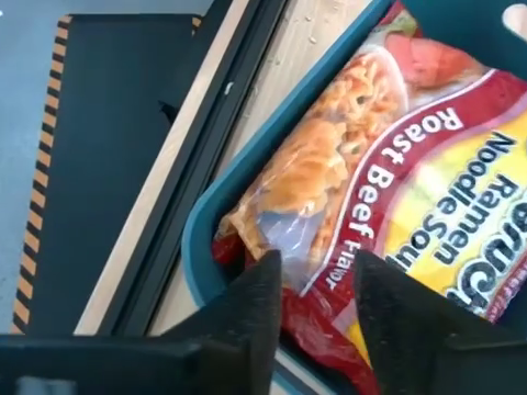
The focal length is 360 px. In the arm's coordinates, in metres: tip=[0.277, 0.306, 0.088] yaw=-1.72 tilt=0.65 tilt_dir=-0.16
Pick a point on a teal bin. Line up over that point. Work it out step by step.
Teal bin: pixel (461, 22)
Going straight down, the gripper lands at: (312, 268)
Offset right in the picture ~ 0.082 m
Offset up in the picture ~ 0.128 m
Picture right, in the arm's axes = (cos(yaw), sin(yaw)) = (cos(-1.72), sin(-1.72)) = (-0.149, -0.989)
Picture up, in the arm's axes = (-sin(yaw), cos(yaw)) = (0.989, -0.149)
Move = offset right * picture right + offset up * picture up = 0.082 * (-0.149, -0.989) + 0.128 * (0.989, -0.149) = (0.114, -0.100) m
Target = tip + move = (0.277, 0.306) + (0.114, -0.100) = (0.391, 0.206) m
Length of the move = sqrt(0.114**2 + (-0.100)**2) = 0.152 m
Lined up before the move (within 0.02 m)? 0.152 >= 0.02, so no
